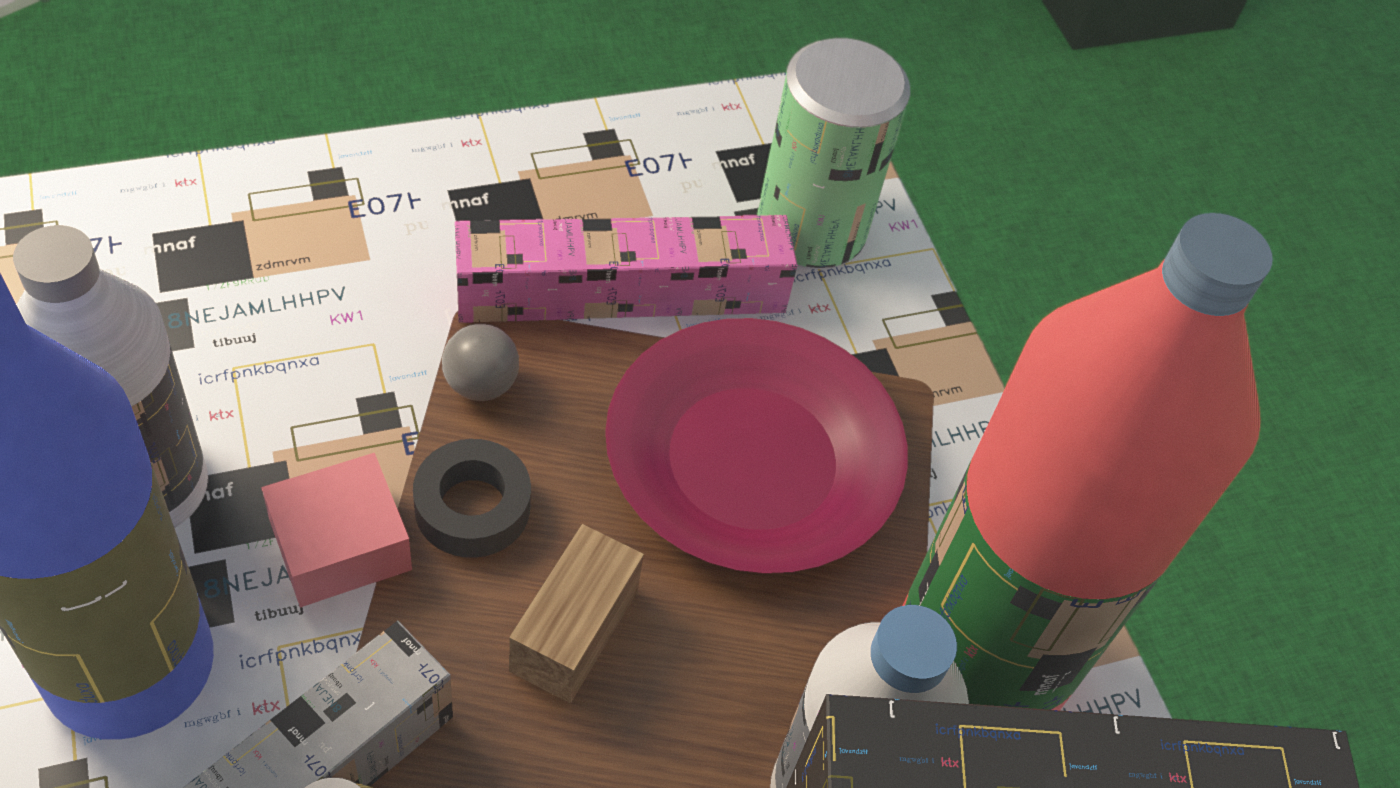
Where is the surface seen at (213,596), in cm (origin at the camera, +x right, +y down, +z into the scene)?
(-23.0, 9.6, 70.6)

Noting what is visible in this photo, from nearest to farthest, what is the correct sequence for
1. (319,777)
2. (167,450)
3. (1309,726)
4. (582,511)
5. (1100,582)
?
1. (1100,582)
2. (319,777)
3. (167,450)
4. (582,511)
5. (1309,726)

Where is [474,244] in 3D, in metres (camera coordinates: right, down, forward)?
(-0.120, -0.079, 0.792)

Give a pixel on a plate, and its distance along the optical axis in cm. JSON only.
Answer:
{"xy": [756, 445], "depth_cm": 78.4}

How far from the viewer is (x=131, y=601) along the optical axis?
581mm

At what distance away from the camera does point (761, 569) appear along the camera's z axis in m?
0.72

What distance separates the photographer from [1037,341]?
1.770 feet

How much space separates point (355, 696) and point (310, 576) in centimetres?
7.7

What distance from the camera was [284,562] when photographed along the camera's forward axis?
2.350 feet

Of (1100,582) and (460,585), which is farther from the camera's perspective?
(460,585)

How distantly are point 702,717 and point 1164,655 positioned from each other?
45.00 inches

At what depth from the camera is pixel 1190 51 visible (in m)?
2.32

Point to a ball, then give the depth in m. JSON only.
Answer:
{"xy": [480, 362], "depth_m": 0.756}

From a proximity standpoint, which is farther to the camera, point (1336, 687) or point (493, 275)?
point (1336, 687)

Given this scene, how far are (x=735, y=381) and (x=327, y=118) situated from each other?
139.6cm

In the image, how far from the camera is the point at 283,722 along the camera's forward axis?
62.4 centimetres

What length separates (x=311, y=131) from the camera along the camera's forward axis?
2025 mm

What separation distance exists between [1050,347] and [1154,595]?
4.284 ft

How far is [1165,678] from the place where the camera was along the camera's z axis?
1683mm
